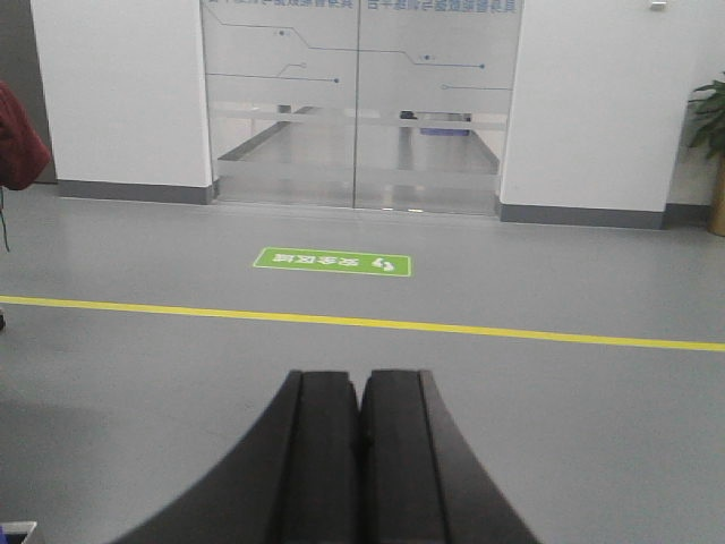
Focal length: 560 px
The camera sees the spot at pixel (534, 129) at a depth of 3.24 m.
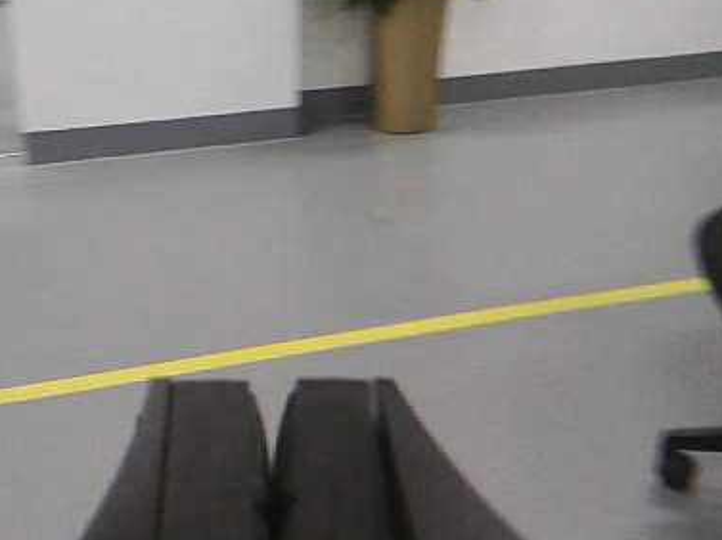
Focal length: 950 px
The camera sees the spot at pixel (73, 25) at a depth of 2.83 m.
